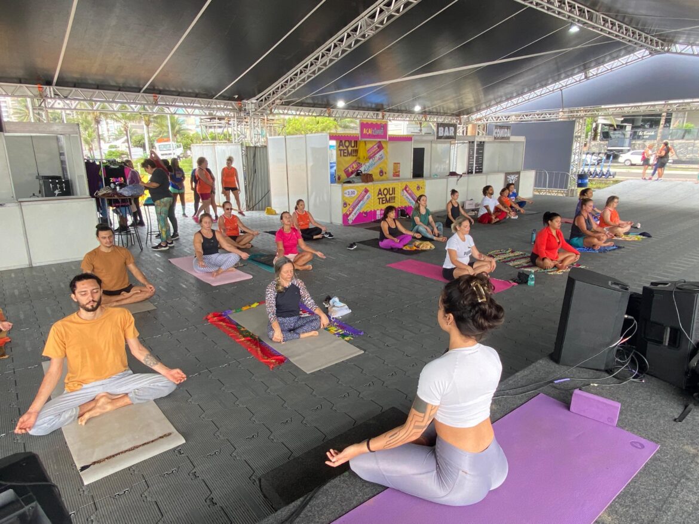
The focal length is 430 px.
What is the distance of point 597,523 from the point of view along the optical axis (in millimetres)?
2088

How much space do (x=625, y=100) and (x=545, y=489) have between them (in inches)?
694

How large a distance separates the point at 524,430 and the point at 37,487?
2.57 metres

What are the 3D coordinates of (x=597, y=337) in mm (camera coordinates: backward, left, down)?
(-3441, -1977, 602)

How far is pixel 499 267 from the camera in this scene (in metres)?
7.16

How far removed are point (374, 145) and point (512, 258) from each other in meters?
6.06

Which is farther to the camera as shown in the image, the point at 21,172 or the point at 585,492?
the point at 21,172

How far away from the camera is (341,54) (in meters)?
10.6

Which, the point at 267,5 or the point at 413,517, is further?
the point at 267,5

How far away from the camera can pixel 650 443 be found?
2.64m

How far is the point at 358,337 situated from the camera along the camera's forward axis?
4.49 m

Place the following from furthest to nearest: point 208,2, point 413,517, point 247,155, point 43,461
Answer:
1. point 247,155
2. point 208,2
3. point 43,461
4. point 413,517

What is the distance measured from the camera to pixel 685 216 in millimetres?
11688

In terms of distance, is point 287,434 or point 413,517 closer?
point 413,517

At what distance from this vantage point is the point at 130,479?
256 centimetres

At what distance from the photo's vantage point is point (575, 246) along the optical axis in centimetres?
814

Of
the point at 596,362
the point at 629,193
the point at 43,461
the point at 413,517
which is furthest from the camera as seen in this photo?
the point at 629,193

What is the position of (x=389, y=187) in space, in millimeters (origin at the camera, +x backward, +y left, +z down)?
(-11703, -1076, -2015)

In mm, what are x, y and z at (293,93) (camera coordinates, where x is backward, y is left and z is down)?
(-13211, 1708, -5142)

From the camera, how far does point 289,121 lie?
32000mm

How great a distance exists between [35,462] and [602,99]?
19.4 meters

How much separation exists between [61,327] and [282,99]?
11386mm

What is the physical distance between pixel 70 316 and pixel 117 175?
7.85 metres
